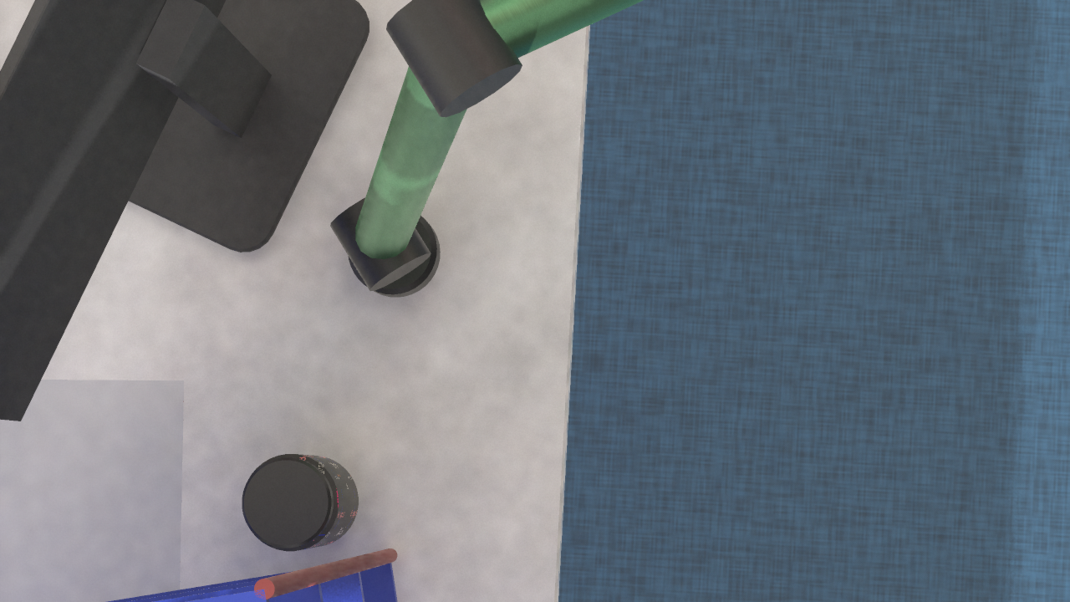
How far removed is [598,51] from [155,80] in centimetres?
99.2

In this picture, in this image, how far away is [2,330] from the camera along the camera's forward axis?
61.28 inches

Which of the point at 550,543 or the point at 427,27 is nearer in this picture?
the point at 427,27

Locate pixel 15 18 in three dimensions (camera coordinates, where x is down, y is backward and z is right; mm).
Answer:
(-225, -1860, -414)

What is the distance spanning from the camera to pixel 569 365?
5.960ft

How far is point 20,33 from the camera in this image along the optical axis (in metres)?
1.353

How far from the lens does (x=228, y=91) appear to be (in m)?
1.730

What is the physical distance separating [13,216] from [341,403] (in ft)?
1.363

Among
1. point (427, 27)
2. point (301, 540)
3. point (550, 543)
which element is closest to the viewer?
point (427, 27)

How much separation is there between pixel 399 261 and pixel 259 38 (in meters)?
0.257

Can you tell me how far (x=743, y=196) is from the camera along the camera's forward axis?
2.540 m

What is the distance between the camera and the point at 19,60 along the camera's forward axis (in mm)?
1353

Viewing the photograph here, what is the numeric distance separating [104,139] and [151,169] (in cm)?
25.3

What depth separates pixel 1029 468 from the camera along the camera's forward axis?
8.205 feet

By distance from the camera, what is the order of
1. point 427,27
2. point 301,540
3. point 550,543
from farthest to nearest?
point 550,543 → point 301,540 → point 427,27

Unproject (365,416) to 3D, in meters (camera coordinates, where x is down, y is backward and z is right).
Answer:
(0.090, -1.820, -0.132)

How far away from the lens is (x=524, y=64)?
183.5 centimetres

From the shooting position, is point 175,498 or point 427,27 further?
point 175,498

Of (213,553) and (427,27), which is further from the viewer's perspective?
(213,553)

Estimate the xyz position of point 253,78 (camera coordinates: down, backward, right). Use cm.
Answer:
(-17.0, -178.4, -21.5)

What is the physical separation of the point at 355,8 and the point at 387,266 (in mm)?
251

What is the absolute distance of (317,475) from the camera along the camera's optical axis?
168.1 centimetres

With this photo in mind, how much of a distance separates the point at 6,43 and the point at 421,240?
40.0 centimetres
